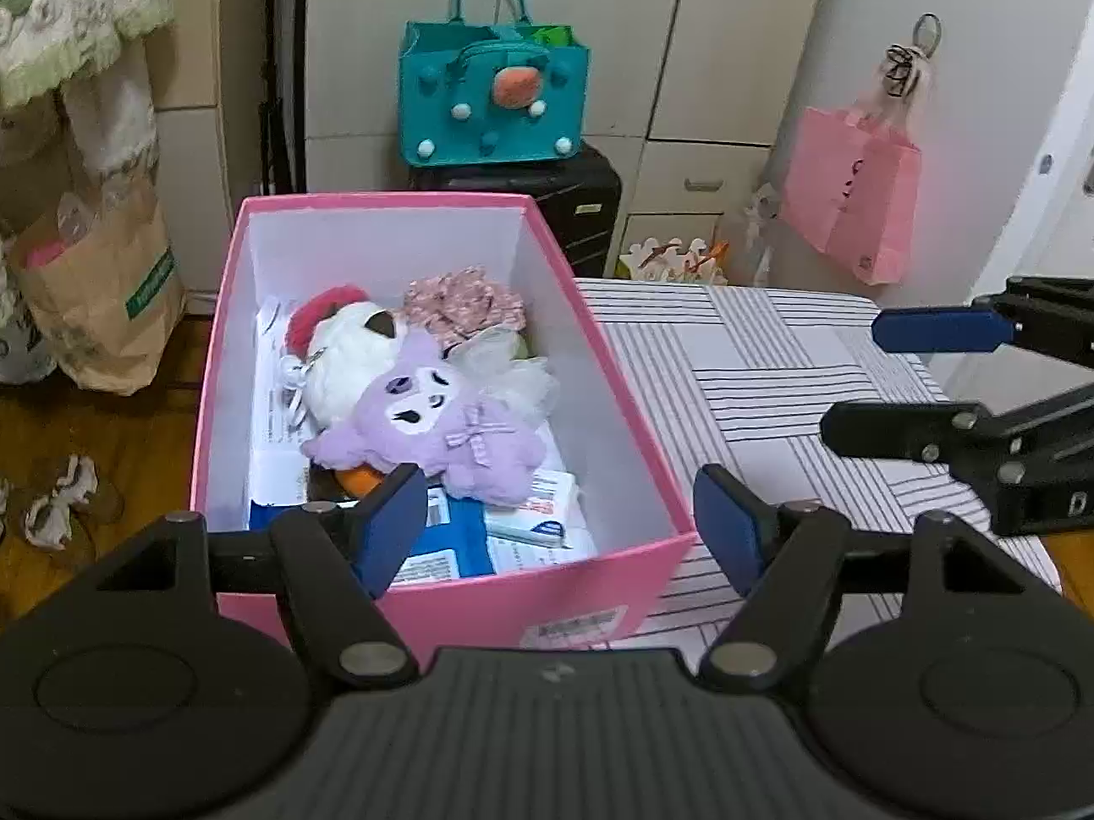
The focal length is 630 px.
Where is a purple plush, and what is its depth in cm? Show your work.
Position in the image: (421, 415)
Edge pixels: (365, 391), (485, 502)
Span in the image = √((485 - 365)² + (502 - 391)²) = 163 px
True span ≈ 8.3 cm
Depth = focal length · true span / span in the image = 630 · 8.3 / 163 = 32.1 cm
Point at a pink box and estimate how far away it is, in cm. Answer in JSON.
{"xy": [294, 247], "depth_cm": 40.3}
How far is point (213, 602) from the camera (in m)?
0.06
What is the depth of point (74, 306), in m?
0.80
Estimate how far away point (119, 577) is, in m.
0.07
